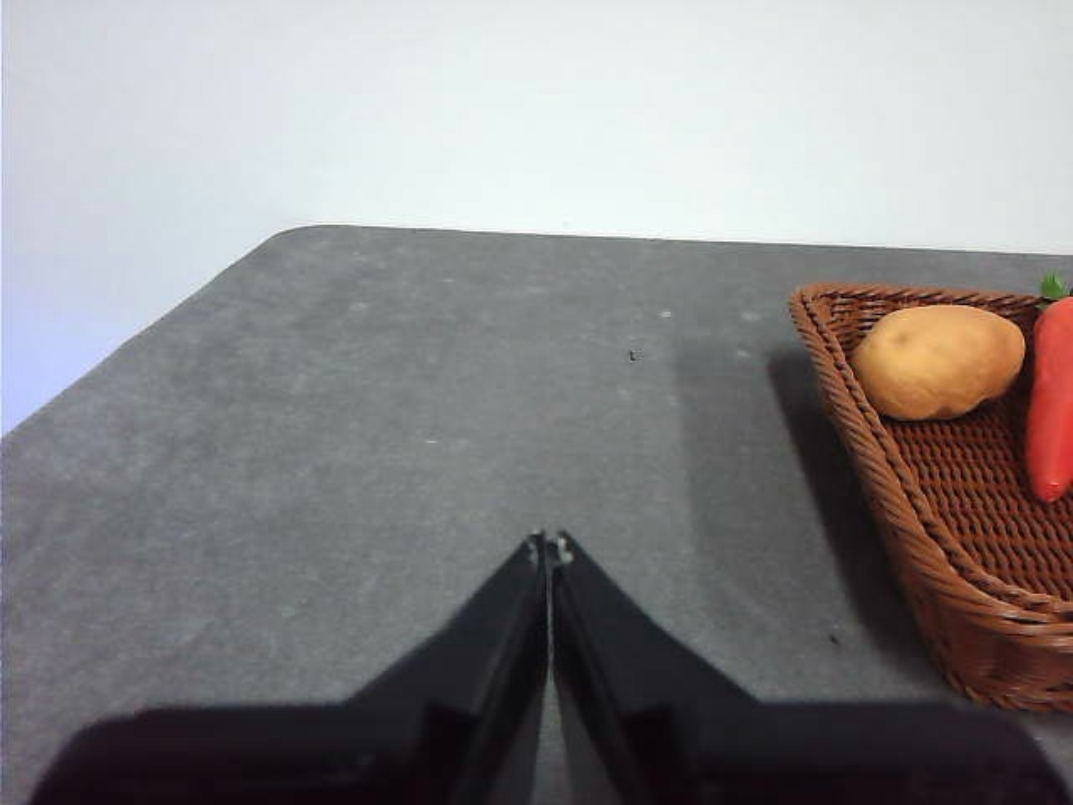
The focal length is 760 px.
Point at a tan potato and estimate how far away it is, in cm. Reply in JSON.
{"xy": [933, 361], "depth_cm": 38.6}
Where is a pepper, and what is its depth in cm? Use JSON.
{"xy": [1048, 443], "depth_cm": 35.7}
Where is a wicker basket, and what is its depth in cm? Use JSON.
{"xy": [963, 487], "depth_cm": 36.2}
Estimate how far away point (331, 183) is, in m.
0.73
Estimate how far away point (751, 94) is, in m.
0.67
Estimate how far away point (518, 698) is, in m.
0.10
